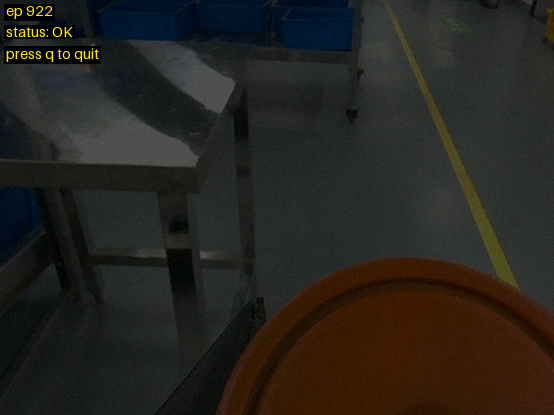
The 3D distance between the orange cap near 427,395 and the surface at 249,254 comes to 136.7 cm.
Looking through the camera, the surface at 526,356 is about 6.4 cm away.
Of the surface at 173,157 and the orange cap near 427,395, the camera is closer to the orange cap near 427,395.
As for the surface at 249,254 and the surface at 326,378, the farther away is the surface at 249,254.
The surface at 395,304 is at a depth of 6.8 cm.
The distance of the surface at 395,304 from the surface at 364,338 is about 0.6 cm.
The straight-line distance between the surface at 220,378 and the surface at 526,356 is 4.1 cm.
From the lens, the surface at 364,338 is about 6.7 cm away.
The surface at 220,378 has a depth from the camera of 7.2 cm.
